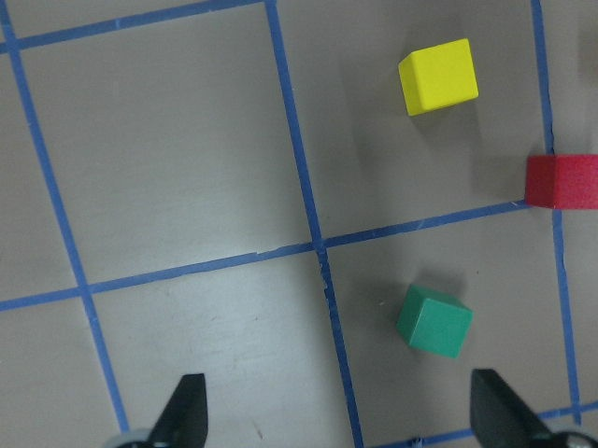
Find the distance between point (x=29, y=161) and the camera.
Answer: 16.1 inches
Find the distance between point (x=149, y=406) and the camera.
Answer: 17.8 inches
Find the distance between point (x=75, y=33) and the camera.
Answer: 15.5 inches
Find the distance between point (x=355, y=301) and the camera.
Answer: 17.4 inches
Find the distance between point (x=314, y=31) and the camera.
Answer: 15.7 inches
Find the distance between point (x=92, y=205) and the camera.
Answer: 16.4 inches
